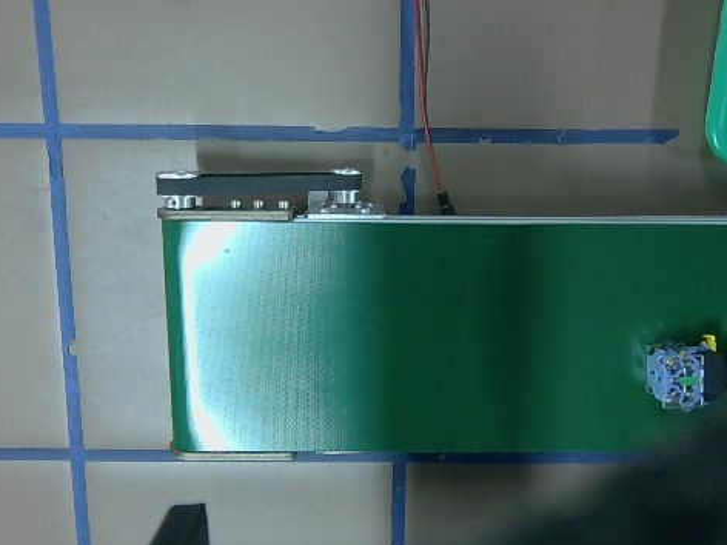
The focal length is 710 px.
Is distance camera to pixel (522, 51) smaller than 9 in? No.
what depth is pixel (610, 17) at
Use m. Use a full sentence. Along the camera's viewing axis, pixel (610, 17) is 0.469 m out.
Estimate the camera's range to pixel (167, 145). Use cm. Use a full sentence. Along the camera's viewing axis, pixel (167, 145) is 48.5 cm out.
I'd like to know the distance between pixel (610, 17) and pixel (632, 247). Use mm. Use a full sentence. The real-world distance between pixel (610, 17) and pixel (632, 247) is approximately 158 mm.
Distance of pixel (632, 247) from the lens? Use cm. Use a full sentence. The camera sees pixel (632, 247) at a depth of 43.0 cm.
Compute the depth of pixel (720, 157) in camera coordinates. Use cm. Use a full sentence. The distance between the lens and pixel (720, 157) is 46.7 cm.
